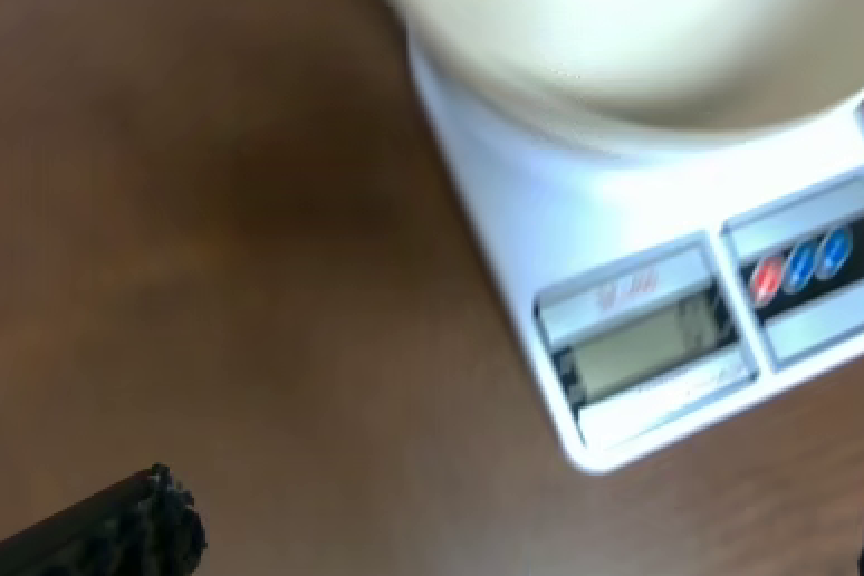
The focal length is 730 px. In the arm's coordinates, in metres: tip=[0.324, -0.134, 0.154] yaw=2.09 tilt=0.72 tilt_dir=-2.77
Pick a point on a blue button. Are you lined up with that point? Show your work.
Blue button: at (836, 246)
Going straight down, the gripper lands at: (470, 478)
Error right in the picture ~ 0.130 m
Error up in the picture ~ 0.084 m
Picture right, in the arm's axes = (cos(yaw), sin(yaw)) = (cos(2.09), sin(2.09)) = (-0.496, 0.868)
Picture up, in the arm's axes = (-sin(yaw), cos(yaw)) = (-0.868, -0.496)
Move = error right * picture right + error up * picture up = 0.130 * (-0.496, 0.868) + 0.084 * (-0.868, -0.496) = (-0.137, 0.071) m
New position = tip + move = (0.324, -0.134) + (-0.137, 0.071) = (0.187, -0.063) m
Length of the move = sqrt((-0.137)**2 + 0.071**2) = 0.154 m
Lined up (within 0.02 m)? 0.154 >= 0.02, so no
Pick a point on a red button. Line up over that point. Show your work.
Red button: at (766, 277)
Going straight down, the gripper lands at: (470, 478)
Error right in the picture ~ 0.102 m
Error up in the picture ~ 0.072 m
Picture right, in the arm's axes = (cos(yaw), sin(yaw)) = (cos(2.09), sin(2.09)) = (-0.496, 0.868)
Picture up, in the arm's axes = (-sin(yaw), cos(yaw)) = (-0.868, -0.496)
Move = error right * picture right + error up * picture up = 0.102 * (-0.496, 0.868) + 0.072 * (-0.868, -0.496) = (-0.113, 0.053) m
New position = tip + move = (0.324, -0.134) + (-0.113, 0.053) = (0.211, -0.081) m
Length of the move = sqrt((-0.113)**2 + 0.053**2) = 0.125 m
Lined up before the move (within 0.02 m)? 0.125 >= 0.02, so no
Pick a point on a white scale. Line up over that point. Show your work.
White scale: at (713, 273)
Going straight down, the gripper lands at: (470, 478)
Error right in the picture ~ 0.081 m
Error up in the picture ~ 0.072 m
Picture right, in the arm's axes = (cos(yaw), sin(yaw)) = (cos(2.09), sin(2.09)) = (-0.496, 0.868)
Picture up, in the arm's axes = (-sin(yaw), cos(yaw)) = (-0.868, -0.496)
Move = error right * picture right + error up * picture up = 0.081 * (-0.496, 0.868) + 0.072 * (-0.868, -0.496) = (-0.103, 0.035) m
New position = tip + move = (0.324, -0.134) + (-0.103, 0.035) = (0.221, -0.099) m
Length of the move = sqrt((-0.103)**2 + 0.035**2) = 0.109 m
Lined up before the move (within 0.02 m)? 0.109 >= 0.02, so no
